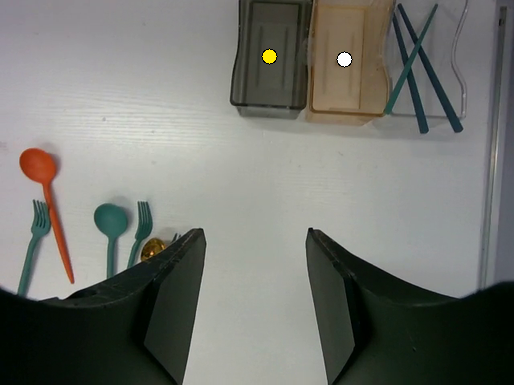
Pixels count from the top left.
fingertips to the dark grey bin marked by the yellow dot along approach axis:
302 millimetres
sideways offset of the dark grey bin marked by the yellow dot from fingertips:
right by 17 millimetres
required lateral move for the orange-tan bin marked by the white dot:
right
